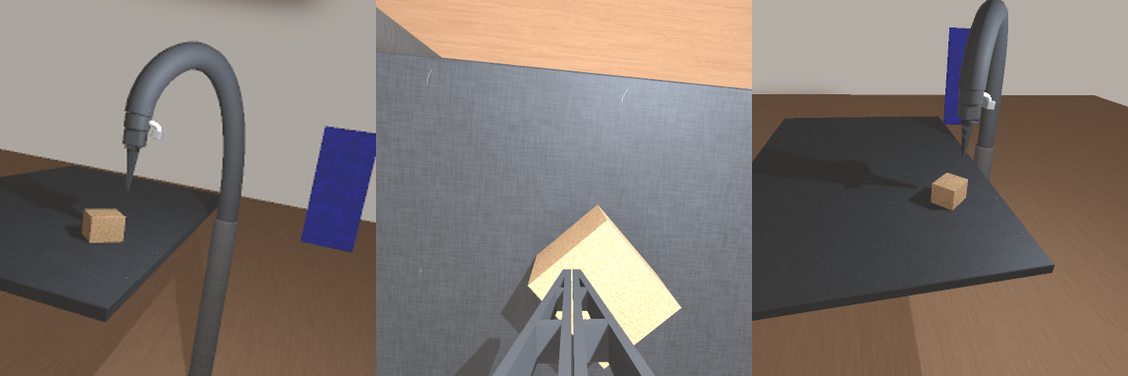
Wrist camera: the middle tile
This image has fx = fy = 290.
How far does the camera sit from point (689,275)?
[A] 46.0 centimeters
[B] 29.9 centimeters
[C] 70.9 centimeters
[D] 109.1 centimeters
B
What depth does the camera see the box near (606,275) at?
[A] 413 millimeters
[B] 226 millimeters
B
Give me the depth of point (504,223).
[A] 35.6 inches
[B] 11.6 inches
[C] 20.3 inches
B
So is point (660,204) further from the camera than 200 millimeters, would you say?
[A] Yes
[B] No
A
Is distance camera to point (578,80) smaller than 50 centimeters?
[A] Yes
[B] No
A
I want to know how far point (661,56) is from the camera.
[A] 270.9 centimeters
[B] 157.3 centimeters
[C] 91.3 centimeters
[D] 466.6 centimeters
C
